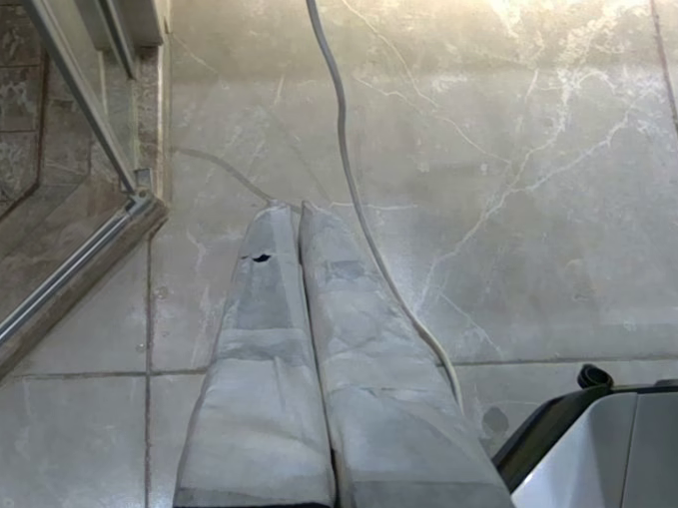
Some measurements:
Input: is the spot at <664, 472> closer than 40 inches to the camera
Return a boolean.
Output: true
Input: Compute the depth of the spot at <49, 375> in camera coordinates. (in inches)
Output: about 23 inches
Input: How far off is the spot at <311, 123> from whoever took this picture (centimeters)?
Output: about 68 centimeters
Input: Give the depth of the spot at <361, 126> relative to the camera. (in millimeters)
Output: about 692 millimeters
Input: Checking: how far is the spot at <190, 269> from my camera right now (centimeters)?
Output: about 62 centimeters
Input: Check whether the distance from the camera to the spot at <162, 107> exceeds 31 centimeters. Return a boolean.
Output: true
